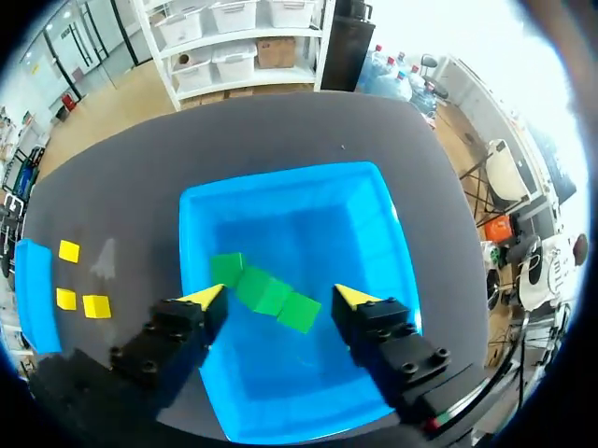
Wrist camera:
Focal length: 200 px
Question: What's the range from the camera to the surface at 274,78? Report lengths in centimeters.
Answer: 112.6 cm

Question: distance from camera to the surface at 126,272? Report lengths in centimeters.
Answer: 18.4 cm

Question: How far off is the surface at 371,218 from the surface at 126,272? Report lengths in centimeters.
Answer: 29.1 cm

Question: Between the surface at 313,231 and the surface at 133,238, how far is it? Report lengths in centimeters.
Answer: 22.8 cm

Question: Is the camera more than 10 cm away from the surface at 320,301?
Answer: yes

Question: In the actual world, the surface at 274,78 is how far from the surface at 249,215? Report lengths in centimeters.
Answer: 134.4 cm

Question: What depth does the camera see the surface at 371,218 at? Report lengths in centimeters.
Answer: 16.9 cm

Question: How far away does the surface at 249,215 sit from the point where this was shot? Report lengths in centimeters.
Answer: 19.3 cm

